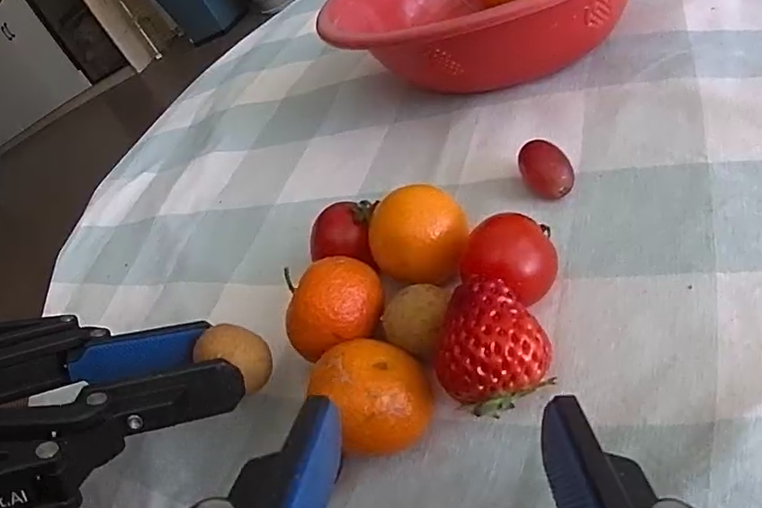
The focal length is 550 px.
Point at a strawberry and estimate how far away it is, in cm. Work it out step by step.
Location: (491, 343)
Opposite edges: (472, 280), (503, 395)
Span in the image = sqrt((503 - 472)^2 + (395 - 280)^2) = 119 px
Physical span: about 3.4 cm
Distance = focal length * physical span / span in the image = 550 * 3.4 / 119 = 15.7 cm
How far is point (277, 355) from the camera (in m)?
0.217
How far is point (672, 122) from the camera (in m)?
0.213
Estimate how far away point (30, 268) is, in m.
1.753
